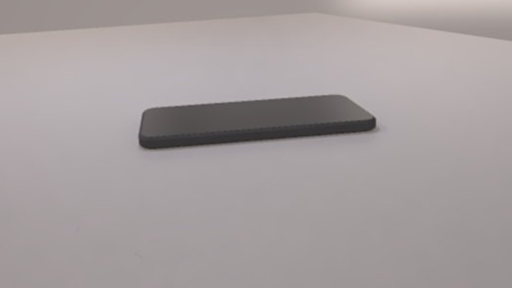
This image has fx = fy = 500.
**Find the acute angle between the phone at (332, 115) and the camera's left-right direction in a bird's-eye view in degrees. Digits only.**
10

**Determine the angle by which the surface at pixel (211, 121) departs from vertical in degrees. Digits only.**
90

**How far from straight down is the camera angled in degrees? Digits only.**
71

